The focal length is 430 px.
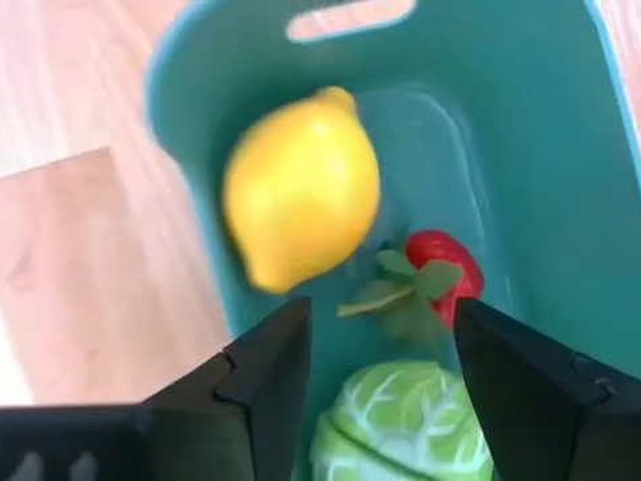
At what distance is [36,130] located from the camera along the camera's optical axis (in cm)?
14.3

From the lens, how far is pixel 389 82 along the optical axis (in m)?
0.144

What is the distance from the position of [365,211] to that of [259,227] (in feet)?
0.091

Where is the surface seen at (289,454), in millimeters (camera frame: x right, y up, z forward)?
(-6, -42, 84)

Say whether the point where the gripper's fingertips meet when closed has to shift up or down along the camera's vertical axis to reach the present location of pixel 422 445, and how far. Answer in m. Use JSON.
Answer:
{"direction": "down", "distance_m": 0.034}

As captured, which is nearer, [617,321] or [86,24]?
[617,321]

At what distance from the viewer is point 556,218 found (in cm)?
12.6

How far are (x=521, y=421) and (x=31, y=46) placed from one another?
173mm

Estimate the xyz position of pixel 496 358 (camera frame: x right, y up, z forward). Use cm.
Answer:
(3.4, -2.3, 8.1)

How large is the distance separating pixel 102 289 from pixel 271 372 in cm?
9.8

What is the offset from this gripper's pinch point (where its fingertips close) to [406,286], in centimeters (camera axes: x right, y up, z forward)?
(1.0, 0.6, 2.8)

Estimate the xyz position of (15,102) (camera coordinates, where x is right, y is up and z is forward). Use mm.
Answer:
(-96, 44, 143)

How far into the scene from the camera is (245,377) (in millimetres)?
67

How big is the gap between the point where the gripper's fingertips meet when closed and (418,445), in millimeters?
35

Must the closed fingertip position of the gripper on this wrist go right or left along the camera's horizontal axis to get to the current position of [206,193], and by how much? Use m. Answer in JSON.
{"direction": "left", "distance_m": 0.047}

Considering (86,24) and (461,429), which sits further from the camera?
(86,24)

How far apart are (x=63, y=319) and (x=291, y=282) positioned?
0.079 m

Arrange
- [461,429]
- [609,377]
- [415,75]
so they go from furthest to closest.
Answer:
[415,75] → [461,429] → [609,377]

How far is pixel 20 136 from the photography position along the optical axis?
0.143 m

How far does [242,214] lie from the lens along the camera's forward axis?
112 mm

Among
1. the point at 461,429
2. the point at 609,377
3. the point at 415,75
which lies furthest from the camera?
the point at 415,75

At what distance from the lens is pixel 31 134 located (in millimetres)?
143

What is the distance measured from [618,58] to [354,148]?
0.124m

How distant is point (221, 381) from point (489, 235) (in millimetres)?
116

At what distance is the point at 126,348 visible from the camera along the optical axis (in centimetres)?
14.5

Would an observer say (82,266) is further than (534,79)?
Yes

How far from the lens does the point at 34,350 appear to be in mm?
143
